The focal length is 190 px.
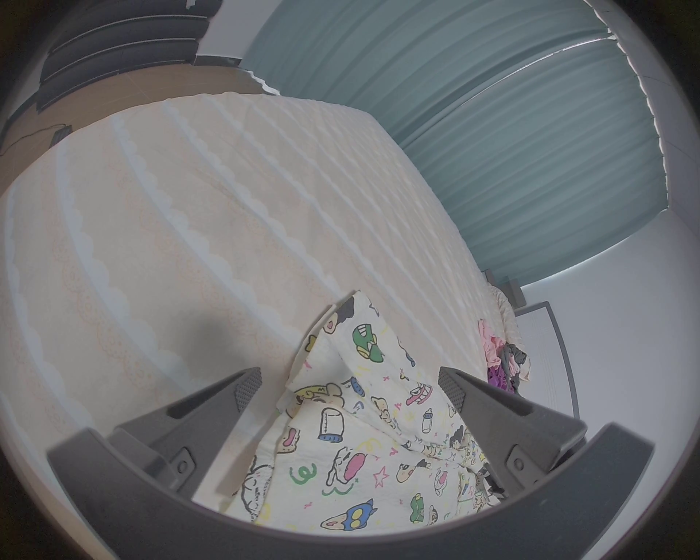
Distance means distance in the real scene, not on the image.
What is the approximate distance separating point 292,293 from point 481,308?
914 mm

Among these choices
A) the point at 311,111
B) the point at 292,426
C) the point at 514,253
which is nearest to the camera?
the point at 292,426

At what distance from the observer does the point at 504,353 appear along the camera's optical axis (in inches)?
23.09

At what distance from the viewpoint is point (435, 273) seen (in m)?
0.46

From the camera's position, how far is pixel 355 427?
137mm

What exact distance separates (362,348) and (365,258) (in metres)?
0.13

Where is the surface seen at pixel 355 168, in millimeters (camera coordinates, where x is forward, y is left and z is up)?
(385, -12, 248)

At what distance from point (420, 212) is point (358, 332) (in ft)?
1.79

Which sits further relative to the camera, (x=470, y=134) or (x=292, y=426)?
(x=470, y=134)

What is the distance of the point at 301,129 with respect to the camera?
0.31 meters

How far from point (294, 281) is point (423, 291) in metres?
0.28

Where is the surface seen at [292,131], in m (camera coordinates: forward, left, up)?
(0.285, 0.106, 0.276)

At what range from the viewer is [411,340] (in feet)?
0.93

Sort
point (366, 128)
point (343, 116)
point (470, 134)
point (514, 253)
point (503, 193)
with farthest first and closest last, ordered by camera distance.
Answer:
point (514, 253) → point (503, 193) → point (470, 134) → point (366, 128) → point (343, 116)

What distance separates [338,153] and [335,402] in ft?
1.43

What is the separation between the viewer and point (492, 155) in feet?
3.19

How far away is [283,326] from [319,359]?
0.04 metres

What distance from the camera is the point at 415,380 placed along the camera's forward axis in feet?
0.80

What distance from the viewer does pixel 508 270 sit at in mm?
1562

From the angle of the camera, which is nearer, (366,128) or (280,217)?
(280,217)

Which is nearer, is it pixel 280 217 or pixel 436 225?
pixel 280 217

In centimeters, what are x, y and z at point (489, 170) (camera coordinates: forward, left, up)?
(104.7, -100.9, 79.3)

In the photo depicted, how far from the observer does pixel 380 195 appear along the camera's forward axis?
0.41 metres
